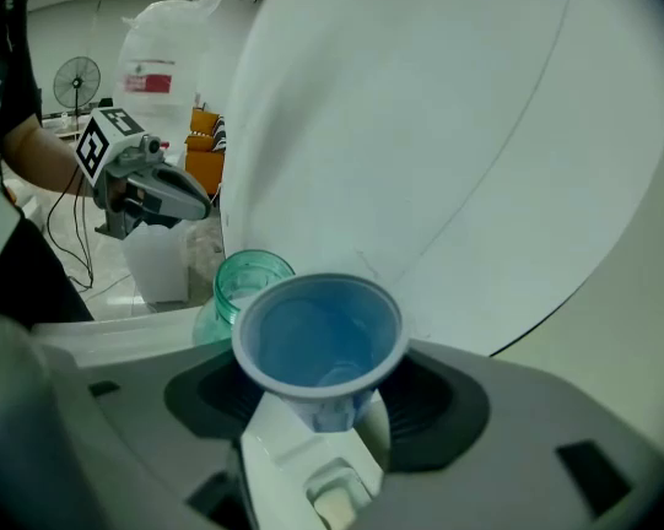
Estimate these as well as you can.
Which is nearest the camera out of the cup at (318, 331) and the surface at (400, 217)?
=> cup at (318, 331)
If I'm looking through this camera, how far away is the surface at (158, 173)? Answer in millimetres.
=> 168
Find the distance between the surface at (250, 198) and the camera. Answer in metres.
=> 0.578
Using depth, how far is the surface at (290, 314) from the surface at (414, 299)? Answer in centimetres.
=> 11.3
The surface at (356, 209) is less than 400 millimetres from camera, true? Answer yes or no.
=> Yes
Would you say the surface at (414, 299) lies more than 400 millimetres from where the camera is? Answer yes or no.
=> No
